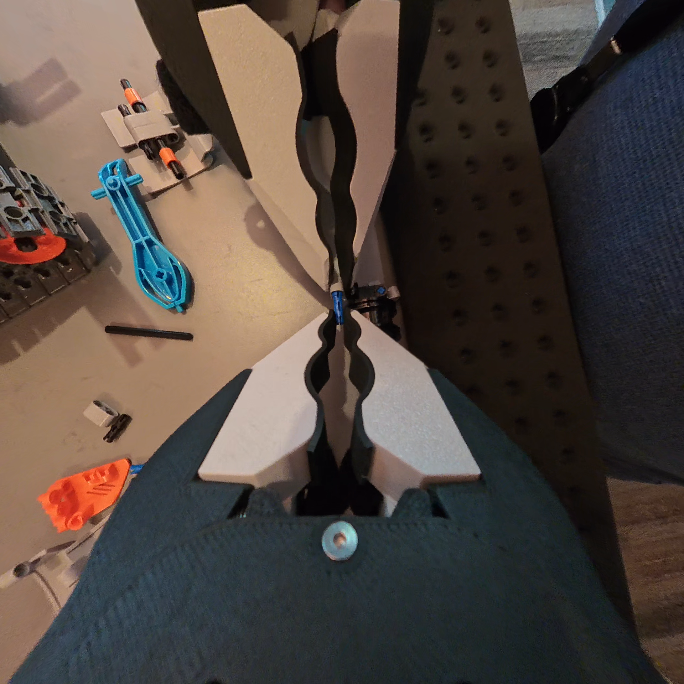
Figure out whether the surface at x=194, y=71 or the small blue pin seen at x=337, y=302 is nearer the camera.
The surface at x=194, y=71.
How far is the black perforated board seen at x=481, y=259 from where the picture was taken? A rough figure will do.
16 cm.
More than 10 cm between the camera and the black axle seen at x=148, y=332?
Yes.
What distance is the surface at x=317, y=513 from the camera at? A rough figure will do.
17 cm.
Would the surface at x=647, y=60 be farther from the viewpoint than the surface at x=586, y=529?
No.
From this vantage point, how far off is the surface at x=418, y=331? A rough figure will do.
16 cm.
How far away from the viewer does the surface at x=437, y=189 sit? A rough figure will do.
16 cm.
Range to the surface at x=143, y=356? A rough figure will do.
17 cm.
